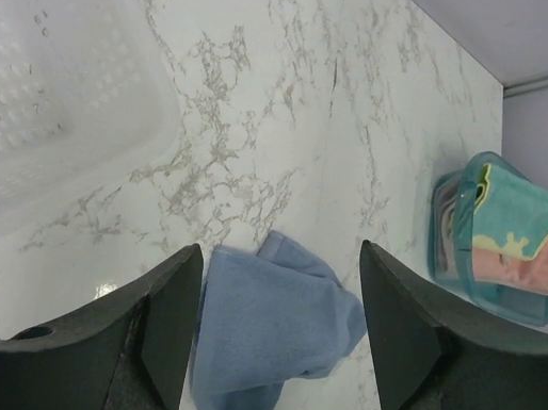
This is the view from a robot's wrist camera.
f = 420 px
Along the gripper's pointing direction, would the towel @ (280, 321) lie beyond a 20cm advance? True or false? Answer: False
